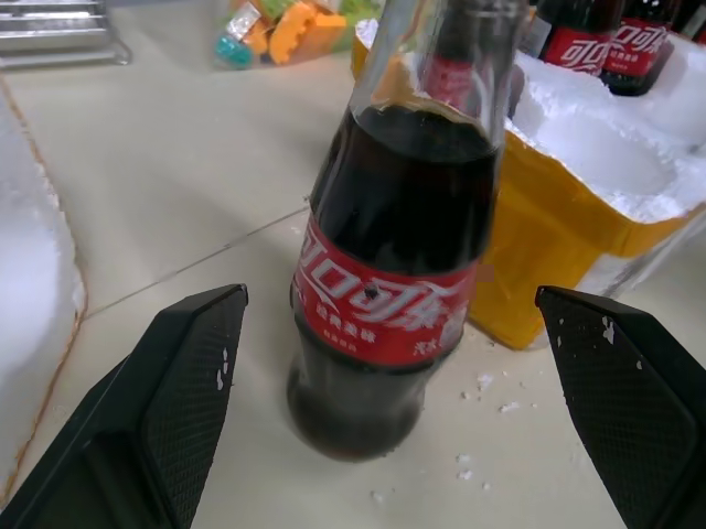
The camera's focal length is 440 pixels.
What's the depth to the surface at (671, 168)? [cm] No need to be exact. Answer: About 18 centimetres
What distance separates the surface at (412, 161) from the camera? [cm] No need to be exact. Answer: About 10 centimetres
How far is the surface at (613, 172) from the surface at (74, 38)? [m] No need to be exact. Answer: About 0.43 metres
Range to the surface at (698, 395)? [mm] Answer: About 59 millimetres
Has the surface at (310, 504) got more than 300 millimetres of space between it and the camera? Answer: No
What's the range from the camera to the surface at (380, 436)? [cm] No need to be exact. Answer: About 17 centimetres
